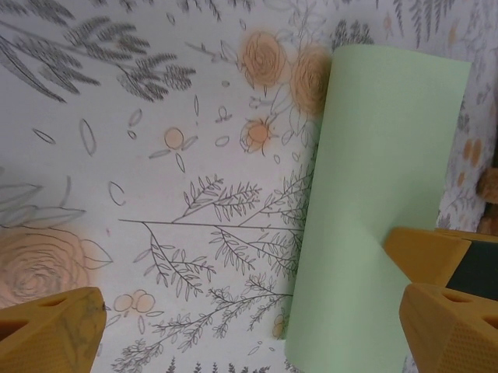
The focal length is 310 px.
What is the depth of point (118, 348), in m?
0.14
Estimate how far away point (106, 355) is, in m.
0.13
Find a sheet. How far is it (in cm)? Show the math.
Location: (381, 186)
Edge pixels: (309, 203), (435, 225)
Apparent size = √((435 − 309)² + (225 − 203)²) = 128 px
Real size ≈ 7.5 cm
Depth = focal length × real size / apparent size = 310 × 7.5 / 128 = 18.2 cm
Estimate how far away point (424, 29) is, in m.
0.26
